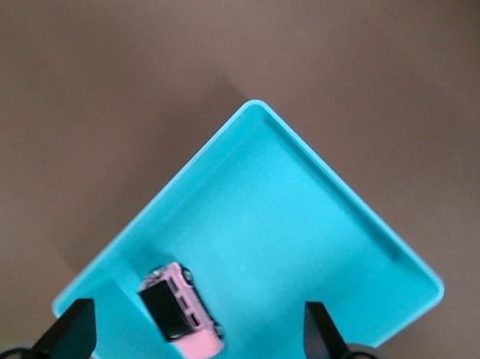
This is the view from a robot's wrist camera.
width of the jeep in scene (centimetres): 5.8
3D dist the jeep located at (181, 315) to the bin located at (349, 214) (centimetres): 22.2
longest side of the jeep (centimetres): 12.6
